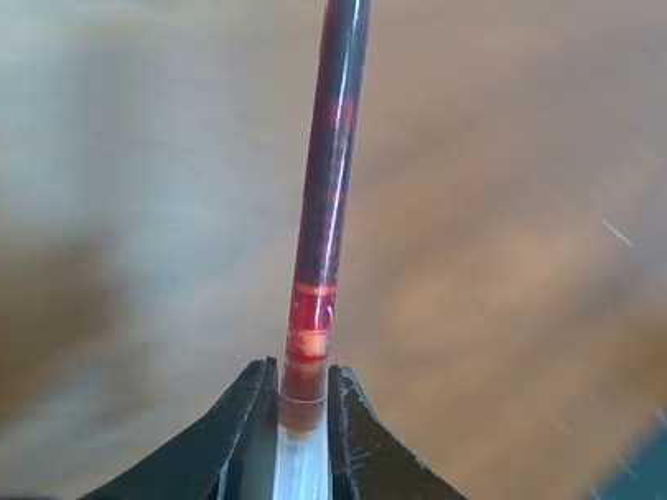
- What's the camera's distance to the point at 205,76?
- Roughly 18.7 cm from the viewpoint.
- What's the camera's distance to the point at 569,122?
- Roughly 30.8 cm from the viewpoint.
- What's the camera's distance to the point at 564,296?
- Roughly 33.1 cm from the viewpoint.
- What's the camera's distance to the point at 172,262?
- Roughly 19.0 cm from the viewpoint.
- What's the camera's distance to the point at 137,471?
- Roughly 8.3 cm from the viewpoint.
